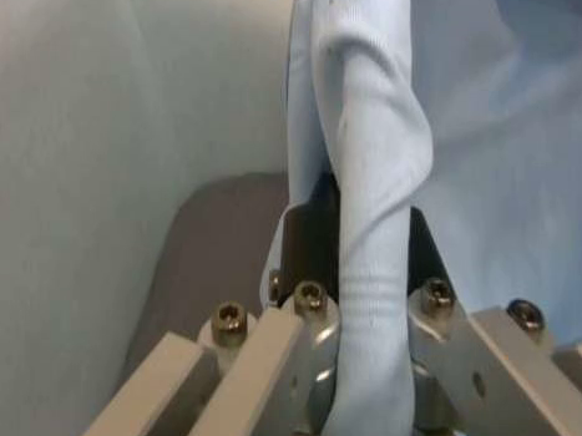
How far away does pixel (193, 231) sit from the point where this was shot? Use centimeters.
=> I'd estimate 72.7 cm.
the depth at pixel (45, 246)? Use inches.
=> Depth: 19.4 in.
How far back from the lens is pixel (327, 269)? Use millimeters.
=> I'd estimate 109 mm.
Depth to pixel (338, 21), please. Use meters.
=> That's 0.105 m.
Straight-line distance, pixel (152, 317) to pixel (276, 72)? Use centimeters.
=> About 35.6 cm, straight-line.
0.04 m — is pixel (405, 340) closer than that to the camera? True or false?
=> false
